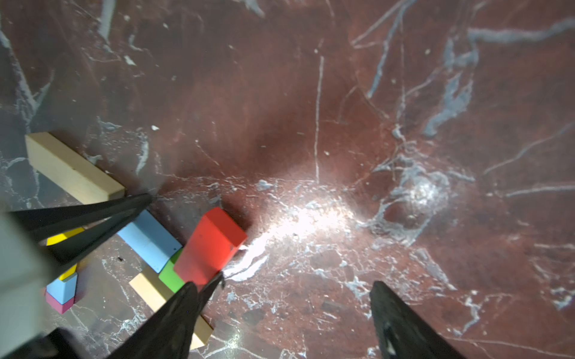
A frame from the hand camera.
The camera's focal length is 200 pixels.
| TCP to the green wooden cube at pixel x=169, y=275 along tool axis (cm) | 5.4 |
| side shift to align with the green wooden cube at pixel x=169, y=275 (cm; use signs: + is right) | -9.7 |
